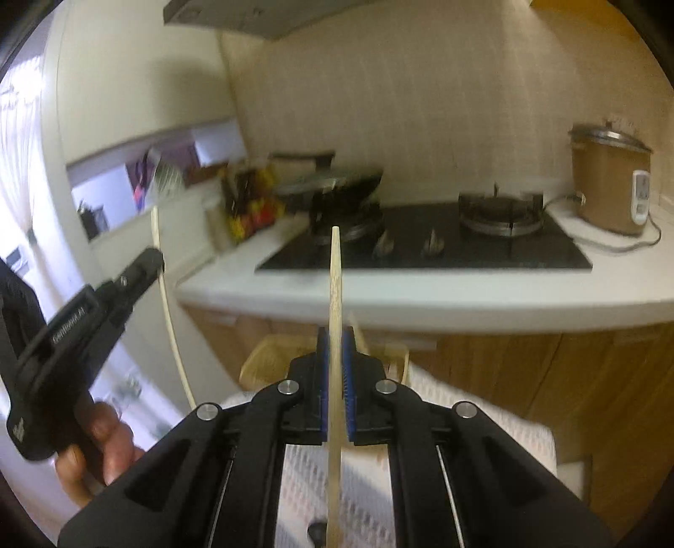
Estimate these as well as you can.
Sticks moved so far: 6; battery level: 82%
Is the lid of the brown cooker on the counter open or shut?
Shut
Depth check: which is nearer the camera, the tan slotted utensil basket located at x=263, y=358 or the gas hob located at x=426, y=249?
the tan slotted utensil basket
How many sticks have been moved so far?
So far, 6 sticks have been moved.
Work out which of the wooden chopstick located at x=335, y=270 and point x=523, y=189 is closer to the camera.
the wooden chopstick located at x=335, y=270
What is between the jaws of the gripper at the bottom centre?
A thin pale wooden stick
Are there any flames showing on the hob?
No
